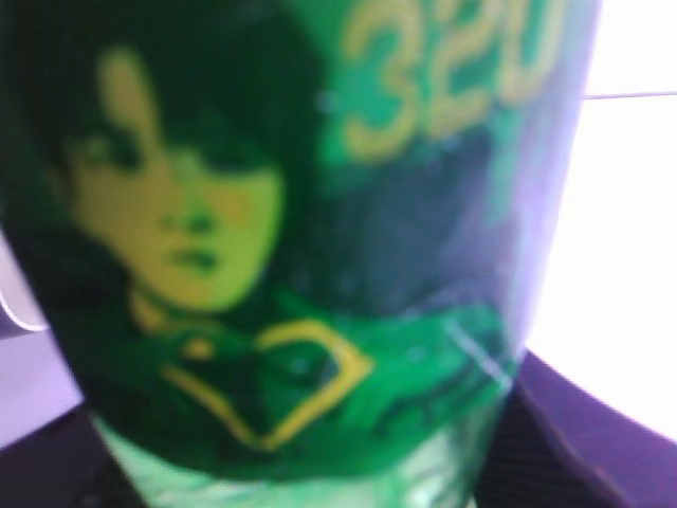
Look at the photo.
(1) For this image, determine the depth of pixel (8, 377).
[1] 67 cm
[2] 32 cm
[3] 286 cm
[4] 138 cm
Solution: [2] 32 cm
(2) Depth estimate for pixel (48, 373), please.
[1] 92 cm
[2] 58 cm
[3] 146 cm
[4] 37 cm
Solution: [4] 37 cm
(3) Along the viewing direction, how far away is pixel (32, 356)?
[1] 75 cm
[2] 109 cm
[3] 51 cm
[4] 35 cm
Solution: [4] 35 cm
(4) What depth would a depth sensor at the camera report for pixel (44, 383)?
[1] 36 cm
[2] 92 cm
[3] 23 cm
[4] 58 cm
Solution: [1] 36 cm
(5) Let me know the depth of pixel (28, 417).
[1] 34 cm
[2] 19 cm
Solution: [1] 34 cm
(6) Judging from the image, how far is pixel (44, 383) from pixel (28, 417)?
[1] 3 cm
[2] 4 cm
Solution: [1] 3 cm
